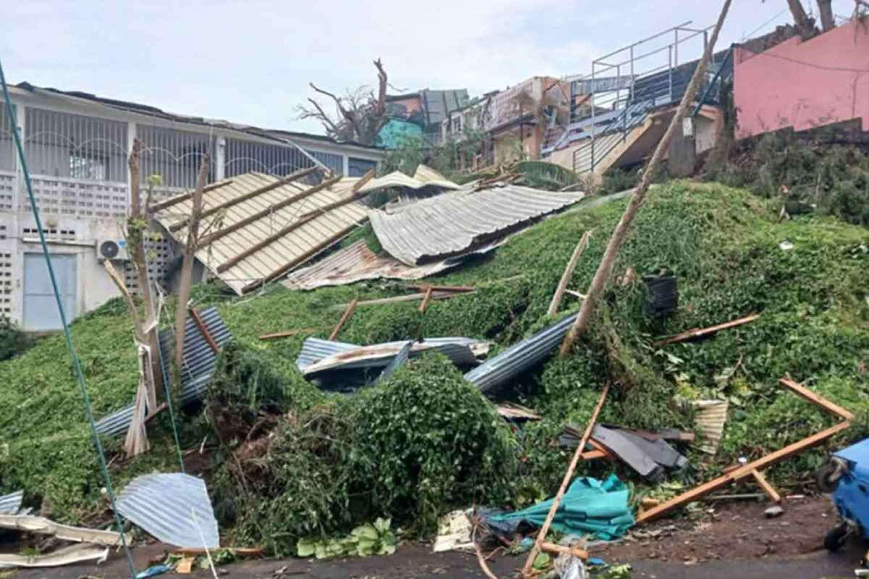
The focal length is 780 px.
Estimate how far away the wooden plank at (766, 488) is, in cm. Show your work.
Opposite edges: (754, 469), (779, 503)
Actual size ≈ 32.5 cm
Apparent size = √((779 - 754)² + (503 - 469)²) = 42 px
Distance from the camera = focal length · actual size / apparent size = 780 · 32.5 / 42 = 603.6 cm
